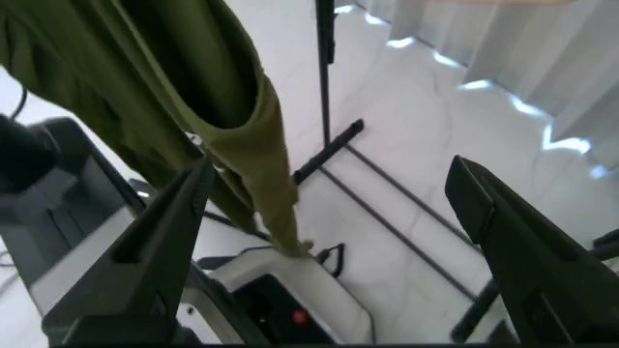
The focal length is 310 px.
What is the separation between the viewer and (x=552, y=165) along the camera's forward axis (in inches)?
45.75

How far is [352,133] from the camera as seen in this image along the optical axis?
126.4 cm

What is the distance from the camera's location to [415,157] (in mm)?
1217

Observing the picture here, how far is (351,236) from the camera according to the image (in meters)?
1.081

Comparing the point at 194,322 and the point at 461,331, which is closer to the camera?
the point at 194,322

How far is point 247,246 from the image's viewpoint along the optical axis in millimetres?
1094

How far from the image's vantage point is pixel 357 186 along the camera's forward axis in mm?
1171

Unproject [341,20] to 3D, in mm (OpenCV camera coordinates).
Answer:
(179, -797, 1623)

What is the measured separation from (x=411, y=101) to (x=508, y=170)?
0.468 metres

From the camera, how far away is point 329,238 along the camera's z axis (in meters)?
1.083

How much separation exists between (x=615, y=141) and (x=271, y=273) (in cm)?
122.6

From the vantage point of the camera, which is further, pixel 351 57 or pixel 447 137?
pixel 351 57

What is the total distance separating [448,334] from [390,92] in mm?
961

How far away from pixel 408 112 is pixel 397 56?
1.109 feet

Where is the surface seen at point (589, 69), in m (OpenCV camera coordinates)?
(0.949, -0.352, 1.039)

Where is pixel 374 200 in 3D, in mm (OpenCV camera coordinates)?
(244, 97, 1139)

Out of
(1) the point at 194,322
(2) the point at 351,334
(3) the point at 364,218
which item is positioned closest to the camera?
(1) the point at 194,322

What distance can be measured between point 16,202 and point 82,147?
10.0 cm

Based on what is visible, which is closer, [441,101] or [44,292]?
[44,292]

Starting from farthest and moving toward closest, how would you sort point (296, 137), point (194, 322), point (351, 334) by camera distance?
point (296, 137) > point (351, 334) > point (194, 322)

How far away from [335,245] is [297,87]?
74.6 cm

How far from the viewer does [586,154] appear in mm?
1164

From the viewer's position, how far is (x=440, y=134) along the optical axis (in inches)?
49.54
